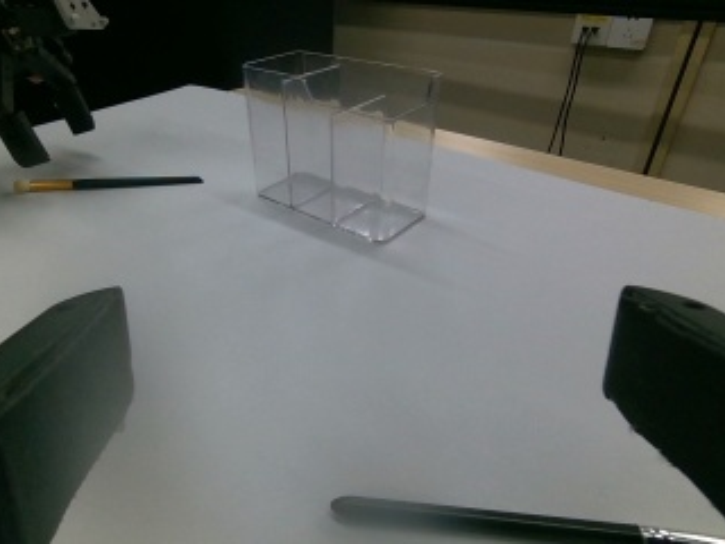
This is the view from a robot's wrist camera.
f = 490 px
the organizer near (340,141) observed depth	30.9 centimetres
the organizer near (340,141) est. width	13.3 centimetres
